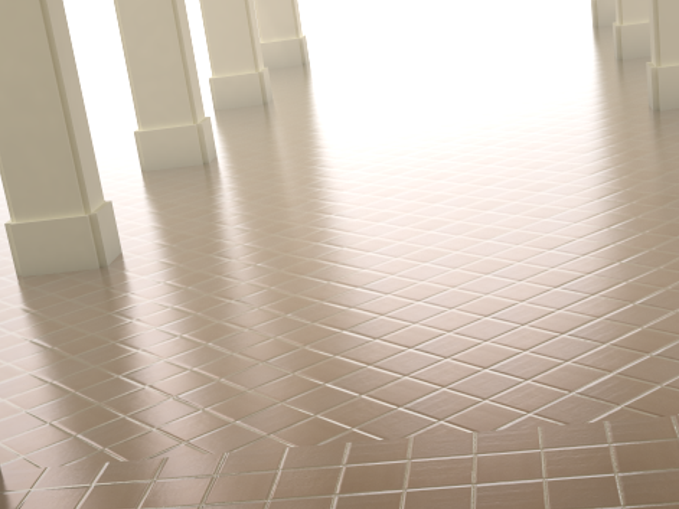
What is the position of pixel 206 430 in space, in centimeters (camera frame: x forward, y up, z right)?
(632, -89, -67)

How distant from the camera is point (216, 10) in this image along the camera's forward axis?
665 inches

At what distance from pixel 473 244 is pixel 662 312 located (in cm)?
213

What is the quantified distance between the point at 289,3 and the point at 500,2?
287 inches

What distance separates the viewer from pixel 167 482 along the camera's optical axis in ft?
18.9

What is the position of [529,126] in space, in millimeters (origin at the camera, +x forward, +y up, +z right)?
(12974, 1288, 1931)

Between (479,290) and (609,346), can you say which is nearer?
(609,346)

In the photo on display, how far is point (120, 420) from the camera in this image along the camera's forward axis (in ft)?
21.7

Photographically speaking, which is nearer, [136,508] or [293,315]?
[136,508]

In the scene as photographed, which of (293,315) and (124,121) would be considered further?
(124,121)

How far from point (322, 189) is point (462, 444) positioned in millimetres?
5945

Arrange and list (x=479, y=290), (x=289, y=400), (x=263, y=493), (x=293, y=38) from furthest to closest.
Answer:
(x=293, y=38), (x=479, y=290), (x=289, y=400), (x=263, y=493)

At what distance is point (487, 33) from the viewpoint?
21335mm

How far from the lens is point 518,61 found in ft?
58.0

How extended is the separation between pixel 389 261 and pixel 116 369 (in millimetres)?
2287

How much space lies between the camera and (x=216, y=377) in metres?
7.06

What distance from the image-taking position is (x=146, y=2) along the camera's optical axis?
43.0 ft

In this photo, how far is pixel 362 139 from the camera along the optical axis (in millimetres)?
13592

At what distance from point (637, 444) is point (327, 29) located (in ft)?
69.9

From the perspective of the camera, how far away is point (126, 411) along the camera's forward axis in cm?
673

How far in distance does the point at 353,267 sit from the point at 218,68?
8.83 metres

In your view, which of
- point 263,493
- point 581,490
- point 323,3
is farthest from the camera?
point 323,3

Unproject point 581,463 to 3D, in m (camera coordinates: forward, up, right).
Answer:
(5.37, -0.90, 1.04)
